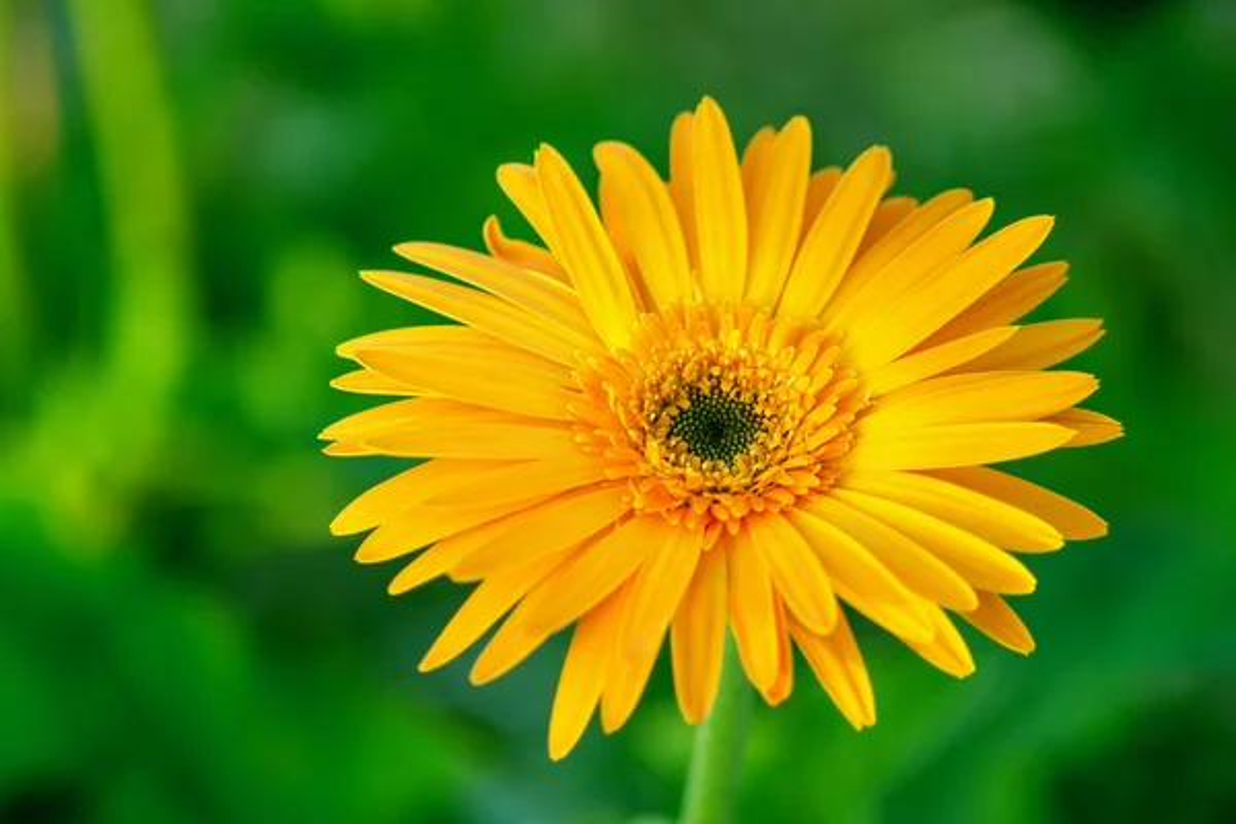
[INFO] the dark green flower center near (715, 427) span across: 1.2 cm
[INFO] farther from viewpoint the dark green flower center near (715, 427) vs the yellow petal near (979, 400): the dark green flower center
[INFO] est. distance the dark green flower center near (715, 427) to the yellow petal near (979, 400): 5.2 cm
